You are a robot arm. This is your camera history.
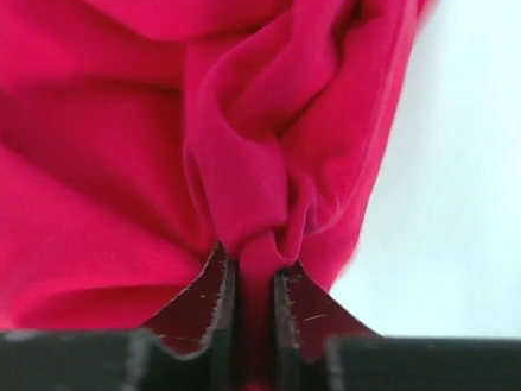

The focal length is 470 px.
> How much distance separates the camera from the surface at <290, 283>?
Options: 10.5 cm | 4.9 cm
10.5 cm
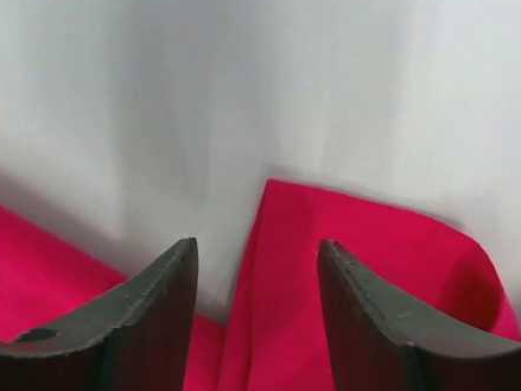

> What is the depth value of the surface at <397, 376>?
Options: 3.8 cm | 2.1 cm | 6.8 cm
6.8 cm
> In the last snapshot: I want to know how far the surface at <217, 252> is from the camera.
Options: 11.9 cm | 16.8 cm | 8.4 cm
16.8 cm
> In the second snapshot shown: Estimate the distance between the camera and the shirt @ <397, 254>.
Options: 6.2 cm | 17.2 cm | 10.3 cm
17.2 cm
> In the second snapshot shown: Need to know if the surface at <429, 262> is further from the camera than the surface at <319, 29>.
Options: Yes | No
Yes
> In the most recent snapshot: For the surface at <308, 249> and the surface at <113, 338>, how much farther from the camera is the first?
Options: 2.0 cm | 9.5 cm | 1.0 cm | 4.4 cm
9.5 cm
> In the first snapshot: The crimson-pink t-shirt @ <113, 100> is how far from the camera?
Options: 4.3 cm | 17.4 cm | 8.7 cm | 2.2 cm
17.4 cm
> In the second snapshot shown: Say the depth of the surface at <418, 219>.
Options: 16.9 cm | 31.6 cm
16.9 cm
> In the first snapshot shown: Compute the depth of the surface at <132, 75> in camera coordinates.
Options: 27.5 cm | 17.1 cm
17.1 cm
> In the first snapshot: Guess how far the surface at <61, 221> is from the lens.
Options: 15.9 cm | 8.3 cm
15.9 cm
